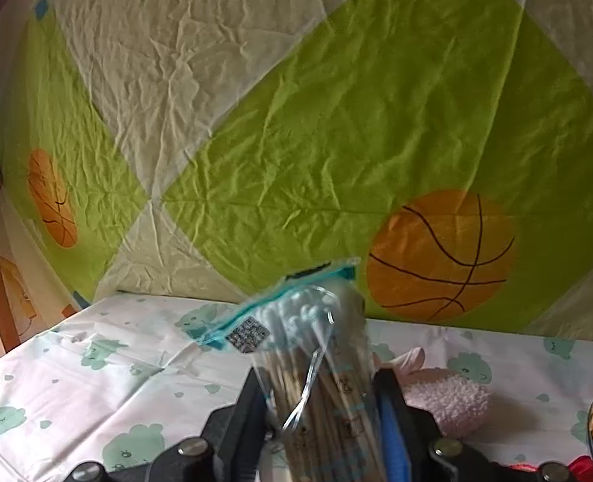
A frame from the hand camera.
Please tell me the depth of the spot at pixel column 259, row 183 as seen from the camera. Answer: 35.9cm.
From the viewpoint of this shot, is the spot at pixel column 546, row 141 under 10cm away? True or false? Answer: False.
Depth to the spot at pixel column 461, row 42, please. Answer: 26.7cm.
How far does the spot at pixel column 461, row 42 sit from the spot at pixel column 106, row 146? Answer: 41.2cm.
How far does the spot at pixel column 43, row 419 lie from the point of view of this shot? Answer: 22.5cm.
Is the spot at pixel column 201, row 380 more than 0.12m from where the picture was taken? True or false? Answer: True.
